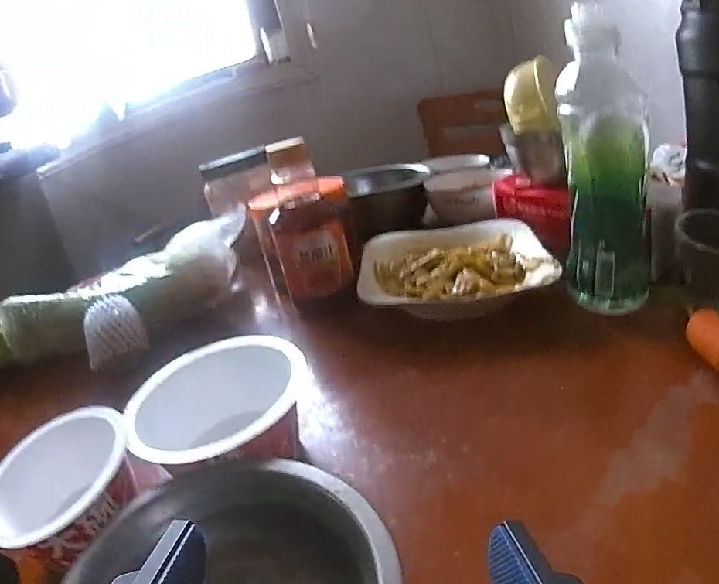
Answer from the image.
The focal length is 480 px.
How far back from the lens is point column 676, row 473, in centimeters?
19.1

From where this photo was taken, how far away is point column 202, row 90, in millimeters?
1300

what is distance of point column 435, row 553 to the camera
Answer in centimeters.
18.6

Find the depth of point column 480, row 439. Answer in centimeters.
24.7

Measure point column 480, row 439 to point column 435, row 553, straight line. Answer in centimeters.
7.7

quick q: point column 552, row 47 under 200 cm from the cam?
Yep.

